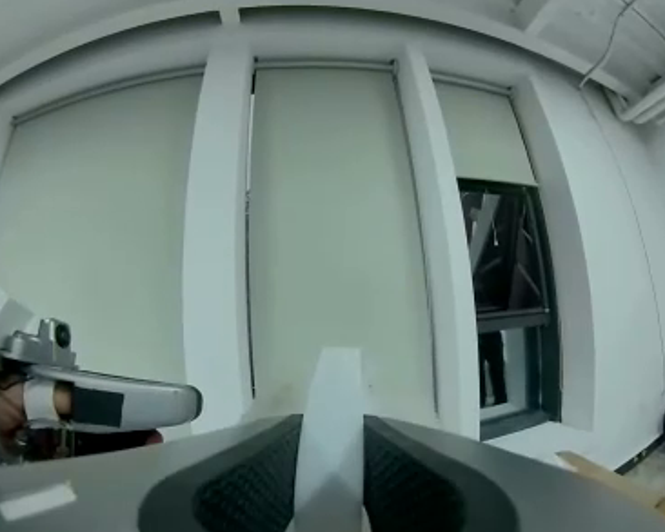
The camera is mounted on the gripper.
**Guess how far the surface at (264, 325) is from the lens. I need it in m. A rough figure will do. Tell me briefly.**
It's 1.1 m away.

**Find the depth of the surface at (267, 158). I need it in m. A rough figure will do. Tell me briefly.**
Its depth is about 1.3 m.

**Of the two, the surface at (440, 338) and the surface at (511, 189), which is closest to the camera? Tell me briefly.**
Closer: the surface at (440, 338)

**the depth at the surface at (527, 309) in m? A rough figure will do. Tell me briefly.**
1.4 m.

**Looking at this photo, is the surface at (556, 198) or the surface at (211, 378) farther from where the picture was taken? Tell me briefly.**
The farther one is the surface at (556, 198).

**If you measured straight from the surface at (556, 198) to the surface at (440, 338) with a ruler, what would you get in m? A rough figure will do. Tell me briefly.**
About 1.1 m apart.

